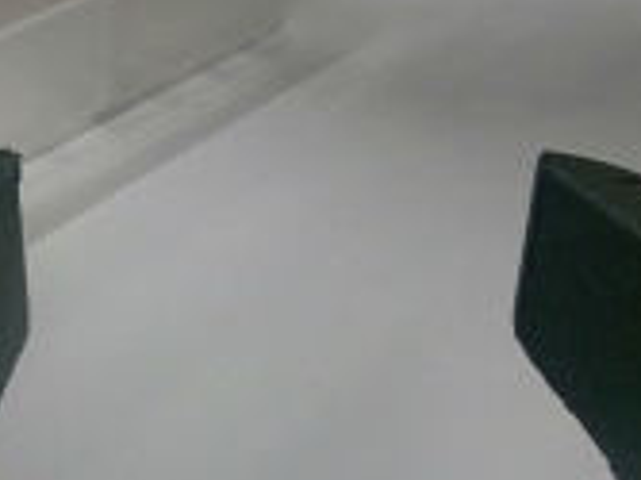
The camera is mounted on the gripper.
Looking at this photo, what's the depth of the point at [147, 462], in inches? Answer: Approx. 7.3 in.
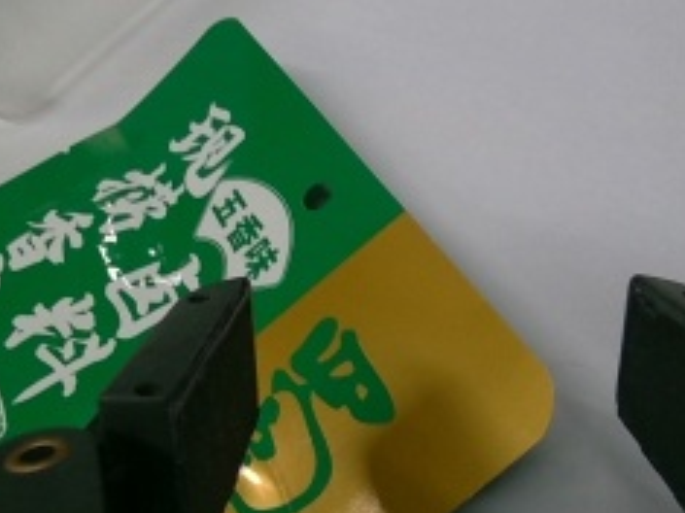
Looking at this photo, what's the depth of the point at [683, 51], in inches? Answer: Approx. 6.3 in.
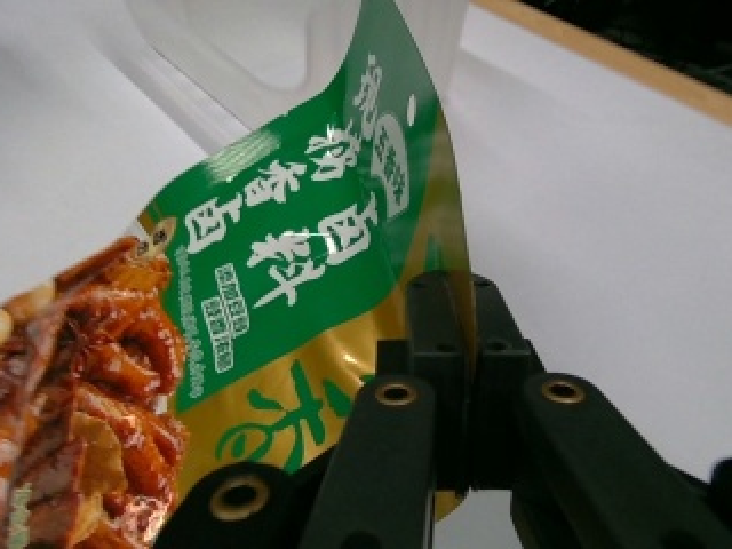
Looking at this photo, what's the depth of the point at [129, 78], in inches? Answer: Approx. 14.0 in.
